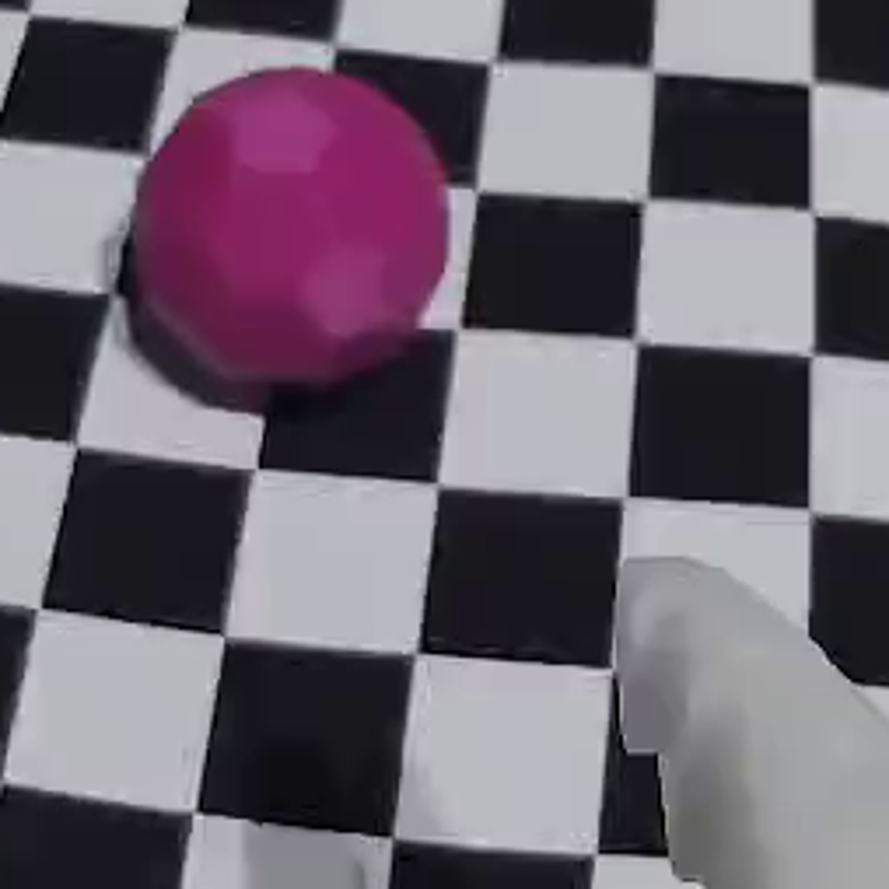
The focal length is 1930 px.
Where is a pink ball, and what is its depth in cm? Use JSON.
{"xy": [292, 222], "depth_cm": 19.1}
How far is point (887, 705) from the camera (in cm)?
19.1
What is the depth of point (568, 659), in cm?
19.5
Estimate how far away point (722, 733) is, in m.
0.097
